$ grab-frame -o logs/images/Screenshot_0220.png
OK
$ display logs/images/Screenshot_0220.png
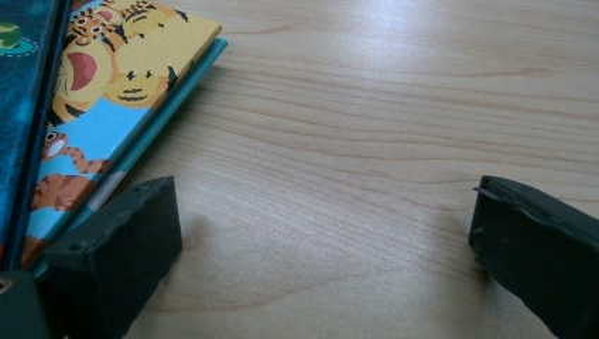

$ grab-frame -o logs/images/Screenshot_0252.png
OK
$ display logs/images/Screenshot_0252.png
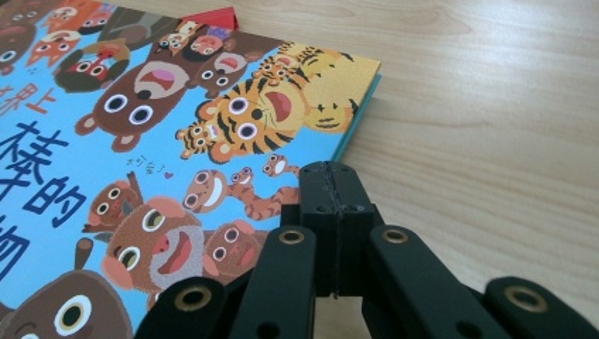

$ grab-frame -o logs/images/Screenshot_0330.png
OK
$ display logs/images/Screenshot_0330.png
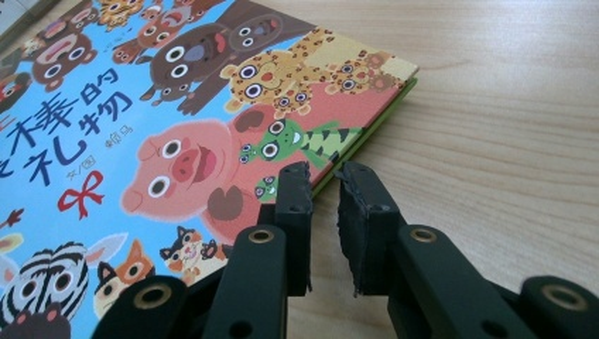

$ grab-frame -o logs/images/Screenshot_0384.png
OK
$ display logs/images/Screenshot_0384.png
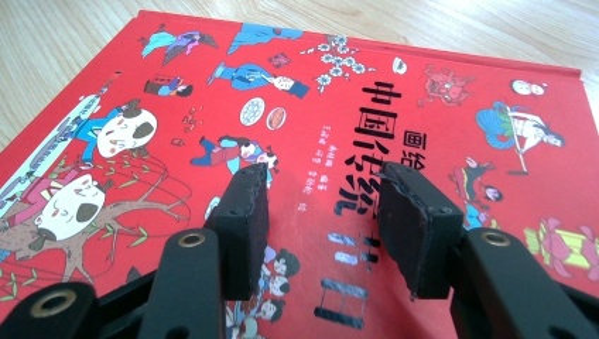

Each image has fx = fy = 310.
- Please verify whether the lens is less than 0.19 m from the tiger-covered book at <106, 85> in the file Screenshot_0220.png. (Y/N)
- Y
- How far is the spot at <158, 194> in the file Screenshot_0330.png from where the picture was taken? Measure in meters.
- I'd say 0.125 m.
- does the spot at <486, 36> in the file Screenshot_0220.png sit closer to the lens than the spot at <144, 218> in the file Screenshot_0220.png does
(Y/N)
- N
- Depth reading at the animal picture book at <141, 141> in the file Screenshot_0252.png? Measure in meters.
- The camera is 0.126 m from the animal picture book at <141, 141> in the file Screenshot_0252.png.
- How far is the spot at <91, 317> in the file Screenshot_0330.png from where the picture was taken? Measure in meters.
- Close to 0.097 m.
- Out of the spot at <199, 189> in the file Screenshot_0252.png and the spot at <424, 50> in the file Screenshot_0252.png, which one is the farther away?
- Probably the spot at <424, 50> in the file Screenshot_0252.png.
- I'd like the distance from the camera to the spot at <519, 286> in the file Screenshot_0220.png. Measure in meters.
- Estimated at 0.070 m.
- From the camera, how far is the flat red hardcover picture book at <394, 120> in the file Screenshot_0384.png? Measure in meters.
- About 0.136 m from the camera.
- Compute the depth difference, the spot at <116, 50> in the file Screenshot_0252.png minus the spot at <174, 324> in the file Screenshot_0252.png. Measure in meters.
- The spot at <116, 50> in the file Screenshot_0252.png is 0.122 m farther back.
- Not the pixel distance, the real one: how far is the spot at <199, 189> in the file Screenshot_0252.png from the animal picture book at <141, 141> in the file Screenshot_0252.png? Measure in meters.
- Around 0.041 m, point to point.
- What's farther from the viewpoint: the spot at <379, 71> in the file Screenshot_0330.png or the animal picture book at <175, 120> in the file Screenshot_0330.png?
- The animal picture book at <175, 120> in the file Screenshot_0330.png, by depth.
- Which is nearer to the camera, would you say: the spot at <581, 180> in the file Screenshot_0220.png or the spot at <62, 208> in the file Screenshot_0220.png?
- The spot at <62, 208> in the file Screenshot_0220.png is nearer the lens.
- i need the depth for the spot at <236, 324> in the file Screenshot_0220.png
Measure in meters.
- Estimated at 0.087 m.
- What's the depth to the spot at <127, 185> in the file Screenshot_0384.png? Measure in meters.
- Estimated at 0.122 m.
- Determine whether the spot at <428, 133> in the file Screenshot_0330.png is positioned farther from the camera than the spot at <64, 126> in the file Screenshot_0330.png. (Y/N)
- N
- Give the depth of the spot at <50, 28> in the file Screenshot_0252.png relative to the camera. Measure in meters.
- I'd say 0.188 m.
